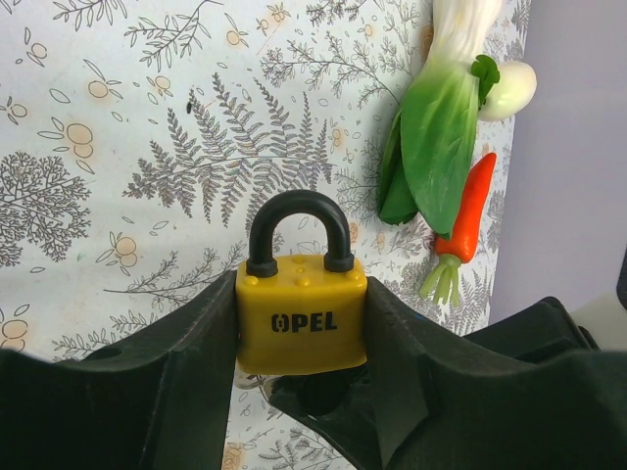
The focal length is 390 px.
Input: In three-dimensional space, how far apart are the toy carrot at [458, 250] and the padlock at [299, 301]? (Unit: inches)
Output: 12.7
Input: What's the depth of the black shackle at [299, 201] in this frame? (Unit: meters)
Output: 0.117
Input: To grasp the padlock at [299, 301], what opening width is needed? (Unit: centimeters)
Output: 4.2
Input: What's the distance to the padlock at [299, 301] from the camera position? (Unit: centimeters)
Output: 12.2
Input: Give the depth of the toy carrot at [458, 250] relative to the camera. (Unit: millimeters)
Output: 400
